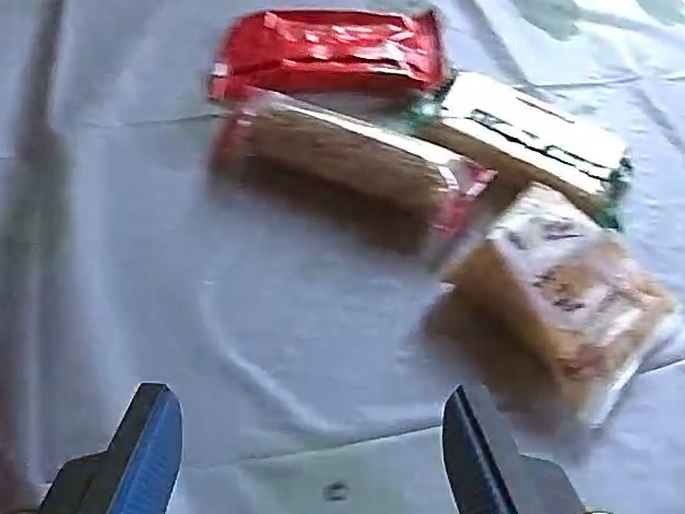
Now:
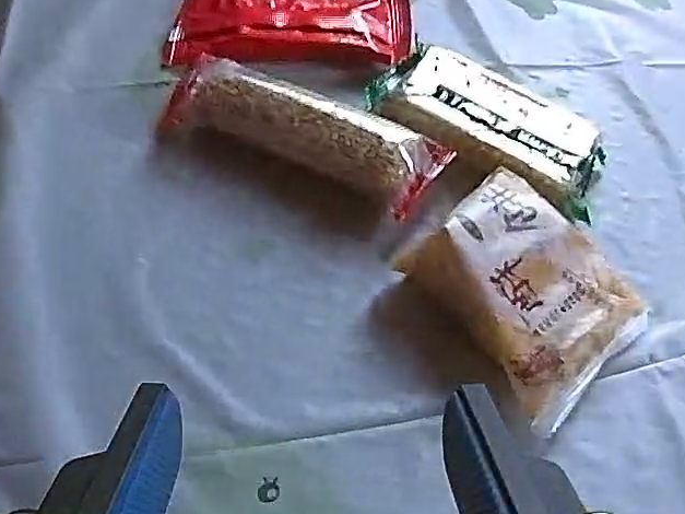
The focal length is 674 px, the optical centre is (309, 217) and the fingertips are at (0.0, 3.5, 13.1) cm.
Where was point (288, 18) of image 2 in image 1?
[328, 50]
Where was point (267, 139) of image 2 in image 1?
[316, 164]
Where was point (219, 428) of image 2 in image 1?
[285, 433]
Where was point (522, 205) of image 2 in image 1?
[558, 215]
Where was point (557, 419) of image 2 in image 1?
[601, 412]
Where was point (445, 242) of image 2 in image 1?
[488, 253]
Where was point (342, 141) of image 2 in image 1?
[387, 163]
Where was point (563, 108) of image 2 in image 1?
[590, 124]
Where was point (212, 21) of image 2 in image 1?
[255, 55]
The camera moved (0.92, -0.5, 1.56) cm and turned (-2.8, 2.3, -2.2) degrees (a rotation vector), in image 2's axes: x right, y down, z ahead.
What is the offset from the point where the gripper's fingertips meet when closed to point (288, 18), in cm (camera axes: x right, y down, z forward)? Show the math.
Match in image 1: (328, 50)
Lens distortion: too large to triangulate
Depth by eye ≈ 30.3 cm
Right of the camera ≈ -1.0 cm
Down from the camera ≈ -9.3 cm
From the fingertips = (right, down, depth) - fingertips = (-1.0, -9.3, 30.3) - (0.0, 3.5, 13.1) = (-1.0, -12.8, 17.2) cm
Would closing now pinch that exact spot? no
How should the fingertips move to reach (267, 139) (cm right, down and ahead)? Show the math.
Match in image 1: (316, 164)
Lens distortion: small
Corrected for the turn = (316, 164) rotated by (2.8, -2.3, 2.2) degrees = (292, 130)
Disparity in x = 292 - 267 = 25 px
Pixels from centre = 292 - 309 = -17 px
Depth = (focal length · move right - pixels from centre · move ahead) / disparity = (674 · 0.92 - (-17) · 1.56) / 25 = (620.08 - (-26.52)) / 25 = 646.6 / 25 = 25.9 cm
Right of the camera = (x - centre x) · depth / focal length = (267 - 309) · 25.9 / 674 = -1.6 cm
Down from the camera = (y - centre y) · depth / focal length = (139 - 217) · 25.9 / 674 = -3.0 cm
From the fingertips = (right, down, depth) - fingertips = (-1.6, -3.0, 25.9) - (0.0, 3.5, 13.1) = (-1.6, -6.5, 12.8) cm
Would closing now pinch that exact spot? no
